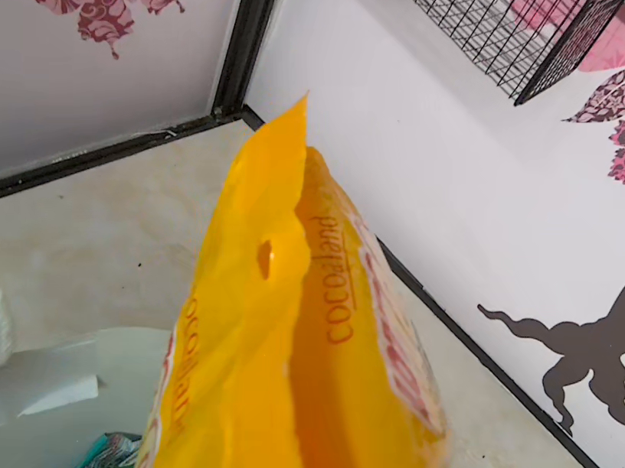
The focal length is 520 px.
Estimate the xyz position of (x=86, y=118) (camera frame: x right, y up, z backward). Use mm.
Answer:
(-262, 129, -665)

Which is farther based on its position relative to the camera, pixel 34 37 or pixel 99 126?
pixel 99 126

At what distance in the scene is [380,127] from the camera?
66.6cm

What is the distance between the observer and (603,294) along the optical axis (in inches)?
21.85

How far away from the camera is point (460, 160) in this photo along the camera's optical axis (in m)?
0.61

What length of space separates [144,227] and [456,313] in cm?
40.4

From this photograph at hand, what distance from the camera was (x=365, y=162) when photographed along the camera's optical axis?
70.0 centimetres

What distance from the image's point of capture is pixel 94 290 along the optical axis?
0.53m

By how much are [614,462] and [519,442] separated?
0.500ft

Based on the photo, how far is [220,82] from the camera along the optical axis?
77.5 cm

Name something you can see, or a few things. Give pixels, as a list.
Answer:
- yellow packet (269, 429)

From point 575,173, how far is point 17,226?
0.57 metres

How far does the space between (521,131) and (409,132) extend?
14.5 cm

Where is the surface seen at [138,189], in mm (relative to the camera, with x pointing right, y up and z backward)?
(-190, 48, -621)

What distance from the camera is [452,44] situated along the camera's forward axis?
0.57m

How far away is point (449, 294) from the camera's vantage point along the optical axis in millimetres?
686

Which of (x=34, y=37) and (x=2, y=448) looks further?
(x=34, y=37)
